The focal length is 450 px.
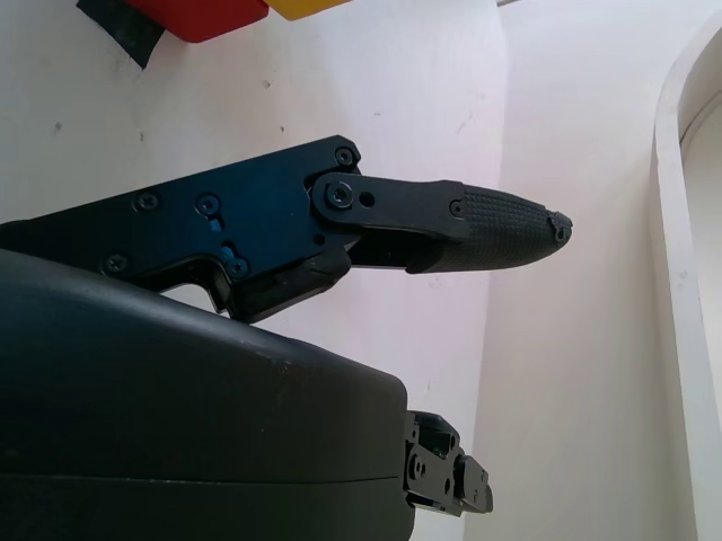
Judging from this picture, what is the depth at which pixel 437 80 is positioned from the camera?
0.471 meters

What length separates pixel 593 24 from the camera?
106.4 centimetres

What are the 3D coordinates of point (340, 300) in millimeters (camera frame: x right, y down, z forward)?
(-21, 20, 313)

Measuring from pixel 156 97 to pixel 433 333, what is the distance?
34.2cm

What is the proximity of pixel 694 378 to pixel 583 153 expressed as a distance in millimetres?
545

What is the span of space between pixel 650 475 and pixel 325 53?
2.383 ft

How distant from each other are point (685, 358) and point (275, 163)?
632 mm

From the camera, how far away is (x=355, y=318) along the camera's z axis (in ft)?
1.085

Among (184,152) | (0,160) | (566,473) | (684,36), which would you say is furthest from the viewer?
(684,36)

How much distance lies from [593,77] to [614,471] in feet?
2.711

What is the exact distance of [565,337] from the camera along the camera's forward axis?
791mm

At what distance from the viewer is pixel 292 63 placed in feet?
0.854

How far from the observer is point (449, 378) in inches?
19.22

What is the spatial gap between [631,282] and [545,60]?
2.061 feet

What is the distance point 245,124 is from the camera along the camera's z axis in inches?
8.93

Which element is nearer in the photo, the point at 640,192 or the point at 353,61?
the point at 353,61

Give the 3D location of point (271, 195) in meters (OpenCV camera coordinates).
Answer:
(-0.019, -0.015, 0.087)

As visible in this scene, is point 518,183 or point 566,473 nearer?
point 566,473

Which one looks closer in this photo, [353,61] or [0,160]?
[0,160]

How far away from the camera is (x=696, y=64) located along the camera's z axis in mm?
721

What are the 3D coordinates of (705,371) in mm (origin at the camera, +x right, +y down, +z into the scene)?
(409, 122, 536)

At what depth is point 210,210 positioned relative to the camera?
0.267ft

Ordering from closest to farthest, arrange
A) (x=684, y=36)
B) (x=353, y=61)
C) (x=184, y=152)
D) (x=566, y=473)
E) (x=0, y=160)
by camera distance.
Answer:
1. (x=0, y=160)
2. (x=184, y=152)
3. (x=353, y=61)
4. (x=566, y=473)
5. (x=684, y=36)
